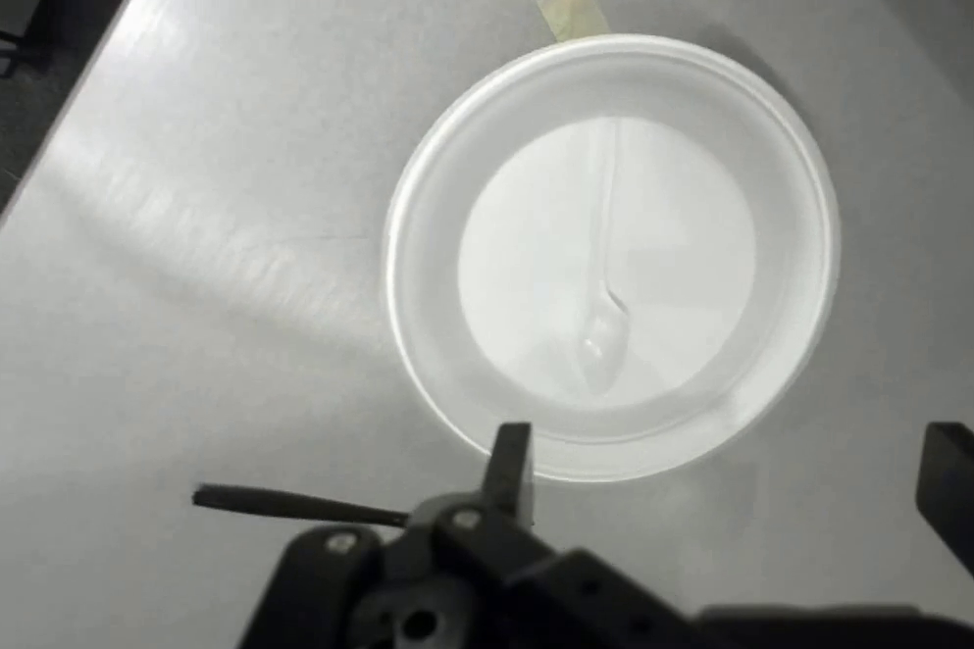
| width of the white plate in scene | 22 centimetres. |
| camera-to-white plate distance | 37 centimetres. |
